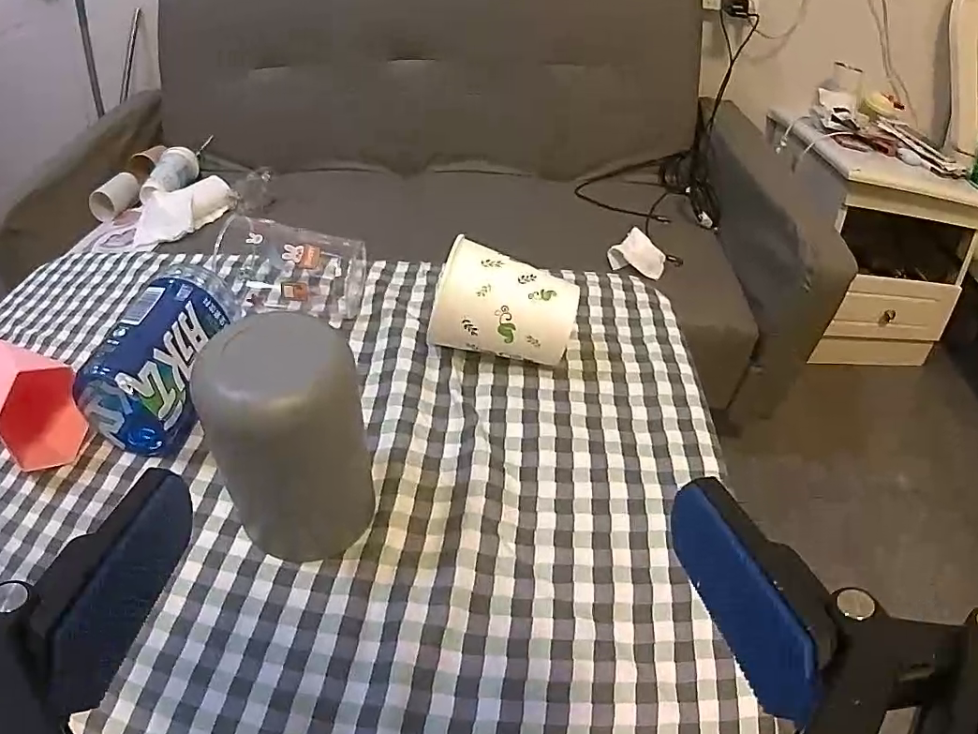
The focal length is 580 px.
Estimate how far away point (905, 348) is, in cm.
101.7
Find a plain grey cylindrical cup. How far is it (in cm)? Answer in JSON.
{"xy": [275, 388], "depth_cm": 20.8}
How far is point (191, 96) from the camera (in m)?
1.147
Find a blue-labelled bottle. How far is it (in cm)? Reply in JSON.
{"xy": [130, 392], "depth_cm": 26.7}
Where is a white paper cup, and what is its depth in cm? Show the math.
Location: (494, 303)
Opposite edges: (437, 285), (571, 333)
Size in pixels = √((571 - 437)² + (333 - 285)²) = 142 px
Real size ≈ 8.4 cm
Depth = focal length × real size / size in pixels = 580 × 8.4 / 142 = 34.3 cm
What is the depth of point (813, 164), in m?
0.953
